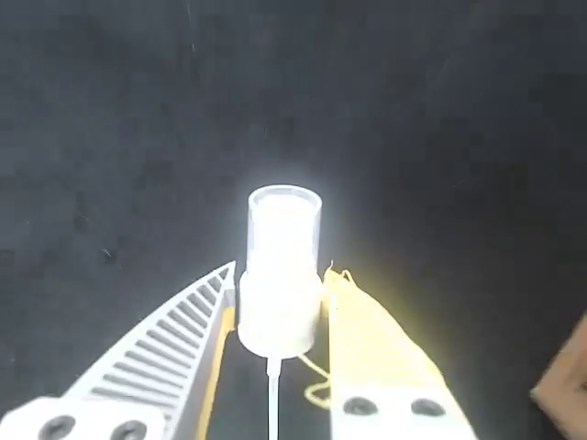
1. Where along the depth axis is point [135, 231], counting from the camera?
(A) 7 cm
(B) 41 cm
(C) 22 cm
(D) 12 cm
C
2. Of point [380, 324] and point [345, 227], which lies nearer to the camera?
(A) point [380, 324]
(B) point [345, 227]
A
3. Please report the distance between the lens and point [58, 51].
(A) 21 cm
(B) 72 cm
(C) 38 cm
A
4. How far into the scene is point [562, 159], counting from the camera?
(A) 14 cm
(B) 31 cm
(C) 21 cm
C
